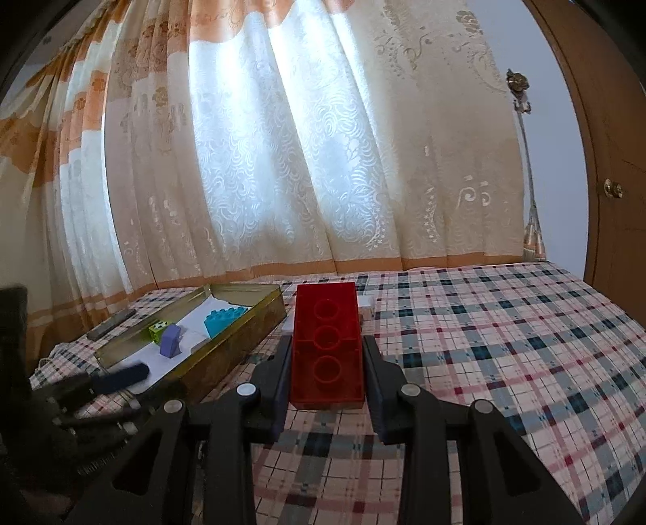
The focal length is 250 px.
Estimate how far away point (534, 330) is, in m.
0.238
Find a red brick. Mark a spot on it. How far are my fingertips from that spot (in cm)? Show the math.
Where the fingertips would meet: pixel (328, 346), depth ≈ 12.9 cm
Red brick: pixel (326, 343), depth ≈ 11.1 cm
Forward = object depth − fingertip depth = 11.1 − 12.9 = -1.8 cm
Right of the fingertips ≈ -0.1 cm
Down from the fingertips ≈ -0.7 cm
Total distance = √(forward² + right² + down²) = √((-1.8)² + (-0.1)² + (-0.7)²) = 1.9 cm
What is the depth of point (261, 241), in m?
0.594
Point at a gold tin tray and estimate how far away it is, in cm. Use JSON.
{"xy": [242, 327], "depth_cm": 30.8}
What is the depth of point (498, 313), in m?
0.298
